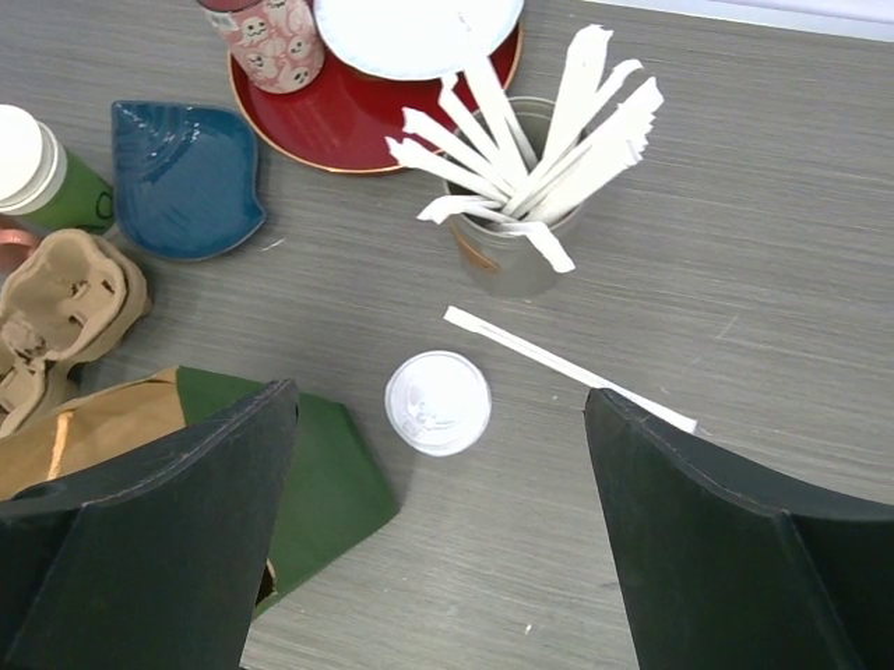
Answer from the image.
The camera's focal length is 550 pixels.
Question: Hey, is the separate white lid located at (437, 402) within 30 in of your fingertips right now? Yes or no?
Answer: Yes

